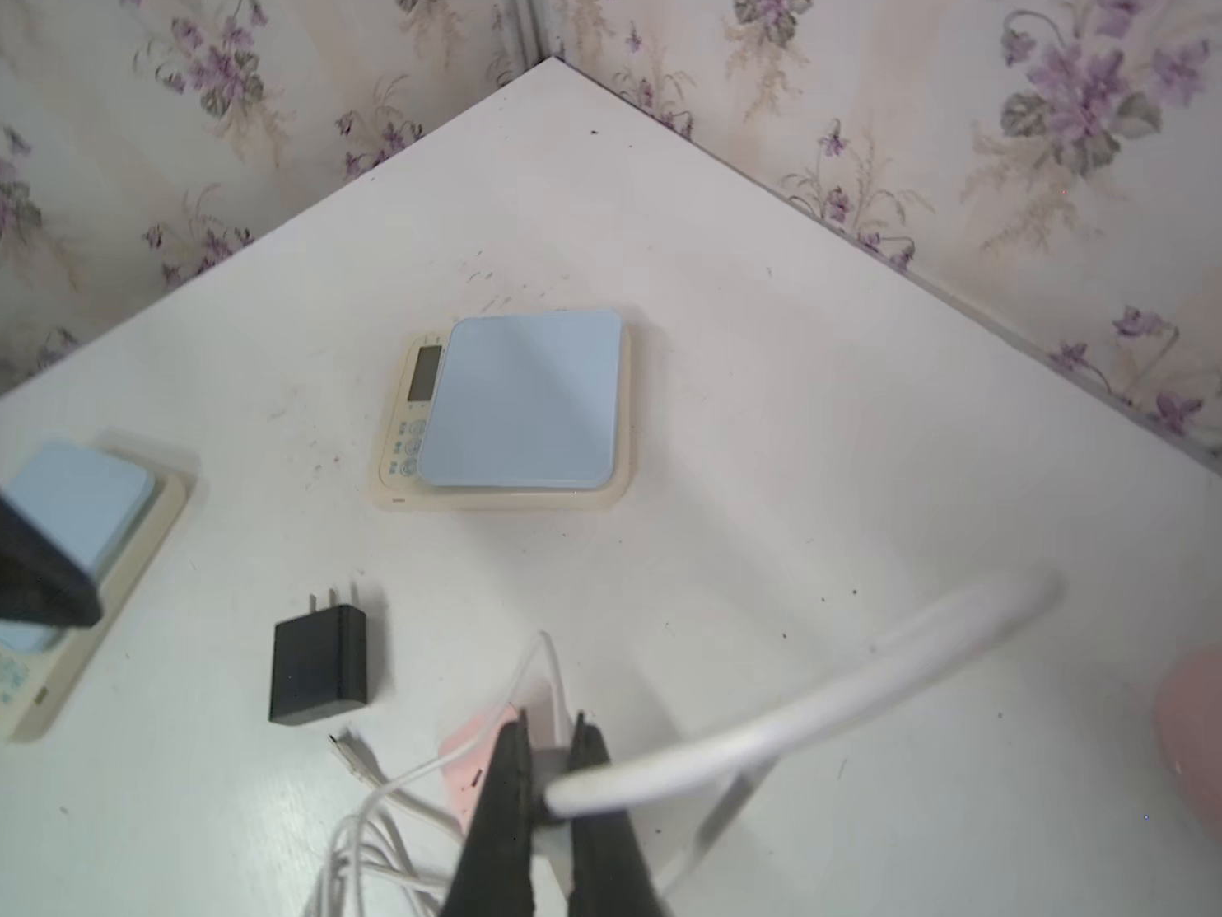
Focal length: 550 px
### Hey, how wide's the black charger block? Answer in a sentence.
The black charger block is approximately 5.2 cm in width.

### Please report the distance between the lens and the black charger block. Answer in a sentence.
The estimated depth of the black charger block from the camera is 31.4 cm.

